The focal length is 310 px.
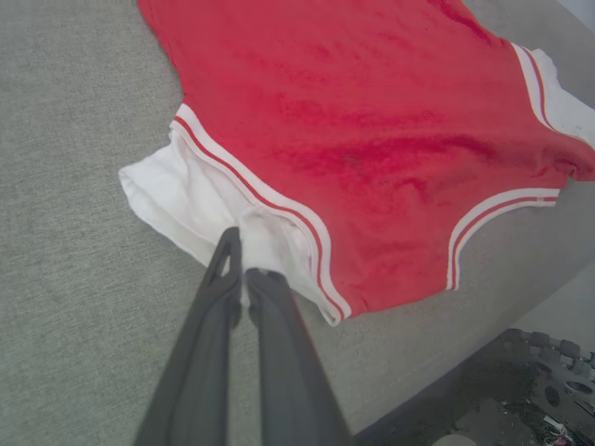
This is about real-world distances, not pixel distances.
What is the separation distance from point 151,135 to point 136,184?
4.1 centimetres

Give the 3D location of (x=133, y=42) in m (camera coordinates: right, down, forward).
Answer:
(-0.118, -0.132, 0.200)

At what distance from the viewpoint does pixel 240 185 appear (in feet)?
0.57

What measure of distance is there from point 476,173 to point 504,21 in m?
0.25

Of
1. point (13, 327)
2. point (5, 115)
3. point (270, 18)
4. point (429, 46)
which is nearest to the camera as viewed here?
point (13, 327)

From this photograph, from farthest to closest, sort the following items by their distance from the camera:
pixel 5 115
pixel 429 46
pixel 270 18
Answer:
pixel 429 46
pixel 270 18
pixel 5 115

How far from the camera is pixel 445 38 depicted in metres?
0.30

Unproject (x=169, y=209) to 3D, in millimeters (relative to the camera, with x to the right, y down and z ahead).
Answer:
(-66, -7, 150)

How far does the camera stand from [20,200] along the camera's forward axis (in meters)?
0.14

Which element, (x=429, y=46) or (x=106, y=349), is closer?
(x=106, y=349)

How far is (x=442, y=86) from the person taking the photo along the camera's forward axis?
0.885 feet

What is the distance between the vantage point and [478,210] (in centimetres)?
23.8

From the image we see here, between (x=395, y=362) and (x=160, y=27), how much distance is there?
282 mm

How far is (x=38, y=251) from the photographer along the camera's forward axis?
13.8 centimetres

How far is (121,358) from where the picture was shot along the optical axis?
140 millimetres

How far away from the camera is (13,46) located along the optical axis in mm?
173

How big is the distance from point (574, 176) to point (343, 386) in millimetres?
268

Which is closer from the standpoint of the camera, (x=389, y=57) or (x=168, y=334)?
(x=168, y=334)

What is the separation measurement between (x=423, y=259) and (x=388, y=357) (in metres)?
0.07

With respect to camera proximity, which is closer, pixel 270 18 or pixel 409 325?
pixel 409 325

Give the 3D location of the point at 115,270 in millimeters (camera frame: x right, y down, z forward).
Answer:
(-95, 25, 149)

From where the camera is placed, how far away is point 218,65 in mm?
208

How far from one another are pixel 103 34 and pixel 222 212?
0.17 metres
